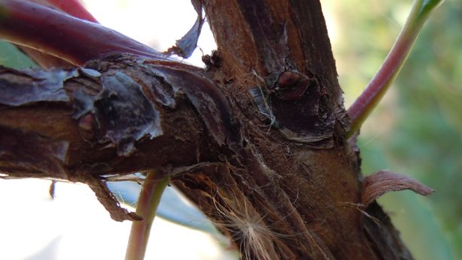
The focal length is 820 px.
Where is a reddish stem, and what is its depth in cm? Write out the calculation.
Position in the image: (382, 77)
Opposite edges: (348, 135), (416, 25)
Size in pixels = sqrt((416 - 348)^2 + (135 - 25)^2) = 129 px
Real size ≈ 1.1 cm
Distance = focal length * real size / size in pixels = 820 * 1.1 / 129 = 7.0 cm
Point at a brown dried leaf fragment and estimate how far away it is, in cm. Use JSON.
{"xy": [389, 184], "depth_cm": 6.4}
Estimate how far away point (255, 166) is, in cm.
6.2
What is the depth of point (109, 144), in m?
0.054
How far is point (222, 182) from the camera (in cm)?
6.3
